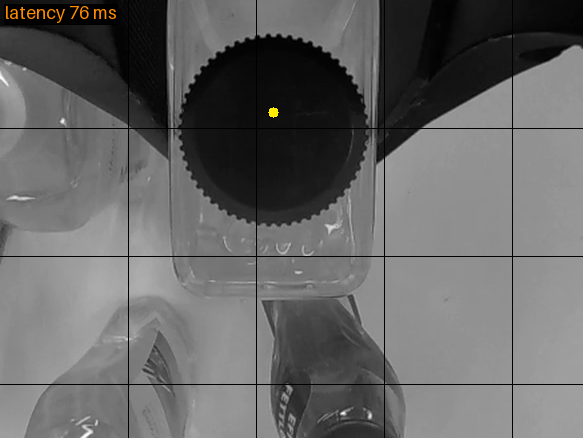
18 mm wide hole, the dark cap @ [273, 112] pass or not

No

